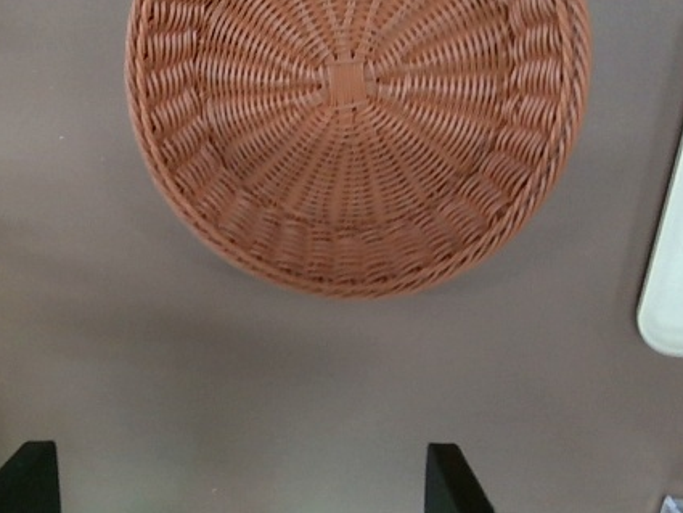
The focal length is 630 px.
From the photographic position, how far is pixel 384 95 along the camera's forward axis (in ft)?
1.44

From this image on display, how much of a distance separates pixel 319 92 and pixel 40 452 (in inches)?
13.82

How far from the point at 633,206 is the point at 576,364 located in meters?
0.14

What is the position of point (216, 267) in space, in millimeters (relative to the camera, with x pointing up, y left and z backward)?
(-9, 104, -511)

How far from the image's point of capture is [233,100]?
0.45 meters

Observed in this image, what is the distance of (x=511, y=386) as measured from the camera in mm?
532

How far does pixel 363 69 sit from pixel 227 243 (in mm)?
155

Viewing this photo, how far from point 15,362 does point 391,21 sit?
1.472 feet

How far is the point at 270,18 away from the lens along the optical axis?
42.5cm

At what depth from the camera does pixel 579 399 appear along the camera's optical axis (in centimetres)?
53.2

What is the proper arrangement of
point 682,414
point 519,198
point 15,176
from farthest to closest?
point 682,414, point 15,176, point 519,198

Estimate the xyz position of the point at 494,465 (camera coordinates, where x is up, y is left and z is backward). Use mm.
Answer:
(-185, -134, -562)

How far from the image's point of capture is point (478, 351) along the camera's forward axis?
522 mm

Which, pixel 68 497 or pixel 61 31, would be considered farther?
pixel 68 497

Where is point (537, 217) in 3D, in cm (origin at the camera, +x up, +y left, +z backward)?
(2.9, -14.5, -47.6)

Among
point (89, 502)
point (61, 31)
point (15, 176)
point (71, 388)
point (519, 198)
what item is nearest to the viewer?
point (519, 198)

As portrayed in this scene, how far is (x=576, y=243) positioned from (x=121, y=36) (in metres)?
0.37

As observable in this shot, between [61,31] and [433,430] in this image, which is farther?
[433,430]

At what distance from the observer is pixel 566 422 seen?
0.54m

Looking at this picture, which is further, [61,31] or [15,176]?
[15,176]

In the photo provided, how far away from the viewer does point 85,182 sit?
491 millimetres

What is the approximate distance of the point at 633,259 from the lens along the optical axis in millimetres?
484

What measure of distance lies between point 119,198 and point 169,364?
15.6 centimetres
